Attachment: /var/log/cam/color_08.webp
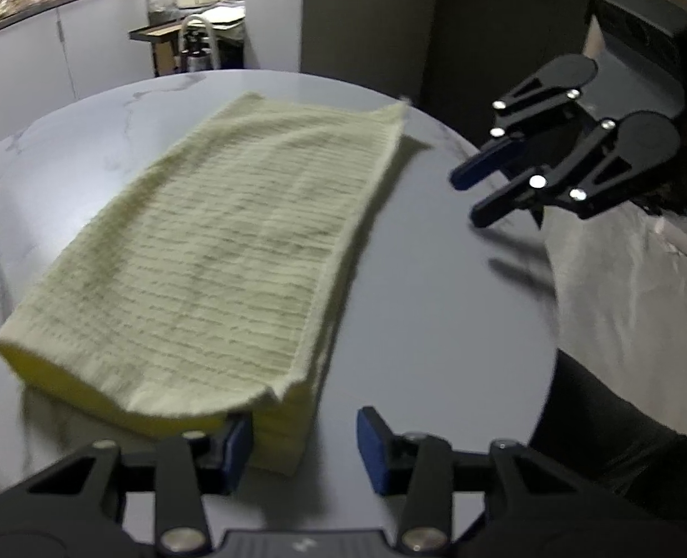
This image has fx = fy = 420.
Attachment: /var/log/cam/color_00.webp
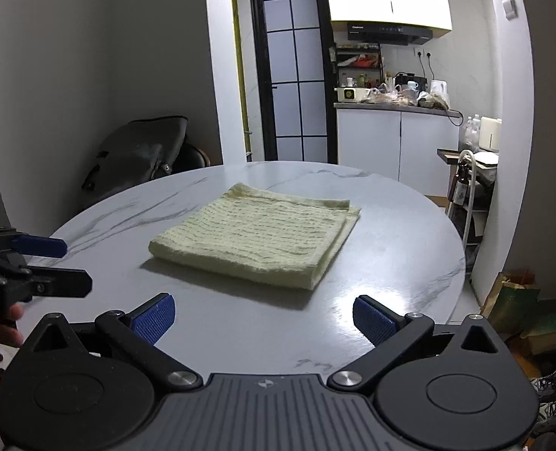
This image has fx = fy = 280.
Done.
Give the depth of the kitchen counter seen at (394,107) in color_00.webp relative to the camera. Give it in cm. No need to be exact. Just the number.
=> 164
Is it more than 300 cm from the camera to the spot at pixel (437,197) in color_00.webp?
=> no
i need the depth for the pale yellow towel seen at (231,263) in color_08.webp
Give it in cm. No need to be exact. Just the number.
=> 22
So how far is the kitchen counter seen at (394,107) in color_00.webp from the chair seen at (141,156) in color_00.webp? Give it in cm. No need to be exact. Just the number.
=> 159
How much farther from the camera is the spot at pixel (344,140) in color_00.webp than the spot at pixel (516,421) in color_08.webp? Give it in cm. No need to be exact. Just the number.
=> 168
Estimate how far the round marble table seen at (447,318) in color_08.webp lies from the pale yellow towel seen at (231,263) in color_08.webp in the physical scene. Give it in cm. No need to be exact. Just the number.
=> 12
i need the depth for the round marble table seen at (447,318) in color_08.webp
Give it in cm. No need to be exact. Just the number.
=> 21
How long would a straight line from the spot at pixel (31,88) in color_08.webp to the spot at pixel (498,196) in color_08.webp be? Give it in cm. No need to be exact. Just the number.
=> 194
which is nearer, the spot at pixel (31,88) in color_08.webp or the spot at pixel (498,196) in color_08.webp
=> spot at pixel (498,196) in color_08.webp
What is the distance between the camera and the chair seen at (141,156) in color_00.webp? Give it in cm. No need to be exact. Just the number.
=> 75
